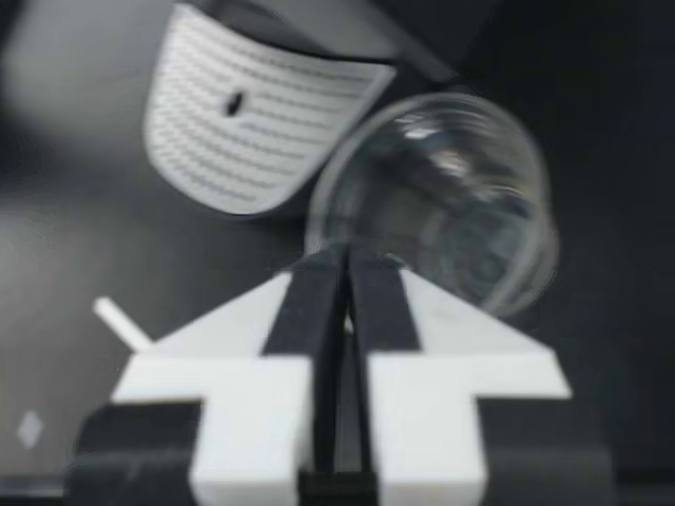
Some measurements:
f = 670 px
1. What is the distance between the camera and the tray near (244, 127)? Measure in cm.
37
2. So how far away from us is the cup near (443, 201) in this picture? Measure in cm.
30
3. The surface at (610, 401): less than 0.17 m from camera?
No
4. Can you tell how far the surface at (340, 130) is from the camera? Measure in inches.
13
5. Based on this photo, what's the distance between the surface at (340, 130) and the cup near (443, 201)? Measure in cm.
7
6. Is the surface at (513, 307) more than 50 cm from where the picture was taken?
No
